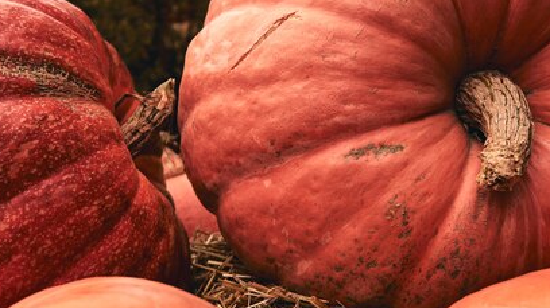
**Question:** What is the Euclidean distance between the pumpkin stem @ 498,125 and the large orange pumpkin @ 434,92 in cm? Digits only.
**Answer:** 7.0

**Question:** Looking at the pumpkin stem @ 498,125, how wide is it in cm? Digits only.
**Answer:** 5.9

